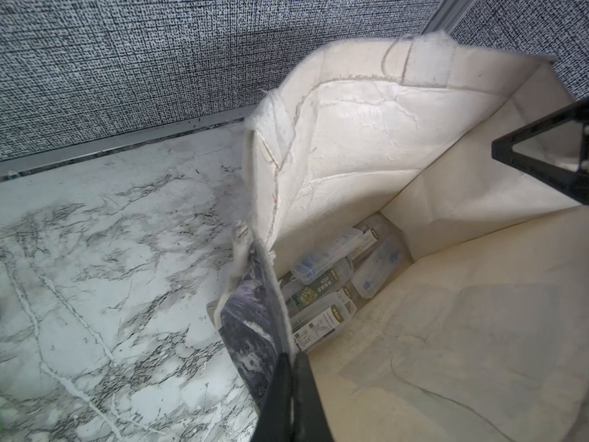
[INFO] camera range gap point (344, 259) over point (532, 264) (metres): 0.138
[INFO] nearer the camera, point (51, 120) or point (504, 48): point (51, 120)
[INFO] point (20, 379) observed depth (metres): 0.269
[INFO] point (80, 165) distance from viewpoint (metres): 0.349
